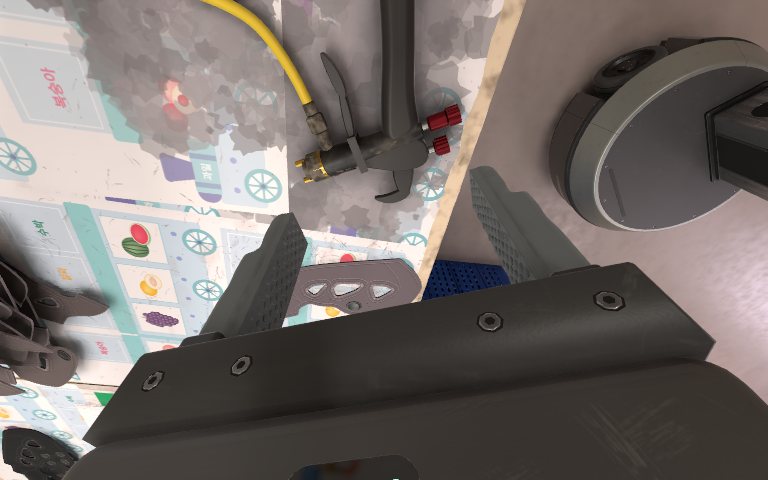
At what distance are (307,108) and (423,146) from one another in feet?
0.380

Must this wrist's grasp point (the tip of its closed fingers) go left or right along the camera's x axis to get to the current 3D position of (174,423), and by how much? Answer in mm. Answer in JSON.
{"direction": "left", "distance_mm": 38}

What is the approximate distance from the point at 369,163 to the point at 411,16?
0.127 m

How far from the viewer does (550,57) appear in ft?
3.105

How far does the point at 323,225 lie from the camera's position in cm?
39.3

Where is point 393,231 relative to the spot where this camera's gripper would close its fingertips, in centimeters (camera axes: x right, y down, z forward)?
(1.3, 0.4, 24.8)

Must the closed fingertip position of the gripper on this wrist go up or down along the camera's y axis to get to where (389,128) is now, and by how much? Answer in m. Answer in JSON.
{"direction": "up", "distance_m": 0.091}

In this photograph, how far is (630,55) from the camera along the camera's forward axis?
2.990ft

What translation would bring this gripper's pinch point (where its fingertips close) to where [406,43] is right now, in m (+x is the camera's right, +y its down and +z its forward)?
(0.019, -0.148, 0.109)

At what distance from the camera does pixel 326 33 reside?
0.279 meters

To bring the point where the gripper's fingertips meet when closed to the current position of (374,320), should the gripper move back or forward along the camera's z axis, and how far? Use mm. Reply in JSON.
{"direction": "back", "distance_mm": 86}

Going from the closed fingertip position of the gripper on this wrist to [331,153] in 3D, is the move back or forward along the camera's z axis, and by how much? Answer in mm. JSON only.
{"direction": "forward", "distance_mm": 162}

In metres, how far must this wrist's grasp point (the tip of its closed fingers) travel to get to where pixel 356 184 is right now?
0.218

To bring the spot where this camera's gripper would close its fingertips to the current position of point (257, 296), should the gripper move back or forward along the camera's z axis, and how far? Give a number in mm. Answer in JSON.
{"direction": "back", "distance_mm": 46}

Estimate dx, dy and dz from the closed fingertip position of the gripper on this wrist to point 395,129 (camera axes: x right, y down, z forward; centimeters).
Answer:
(1.2, -9.0, 14.7)

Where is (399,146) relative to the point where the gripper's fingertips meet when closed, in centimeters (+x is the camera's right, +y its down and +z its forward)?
(1.6, -7.7, 15.9)

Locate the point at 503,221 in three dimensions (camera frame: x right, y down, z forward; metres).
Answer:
(0.039, -0.006, 0.104)

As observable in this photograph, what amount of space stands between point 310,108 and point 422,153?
115 mm

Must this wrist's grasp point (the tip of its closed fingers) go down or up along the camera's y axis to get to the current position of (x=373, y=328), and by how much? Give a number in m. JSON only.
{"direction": "down", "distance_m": 0.033}

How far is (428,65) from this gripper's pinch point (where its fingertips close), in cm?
20.9
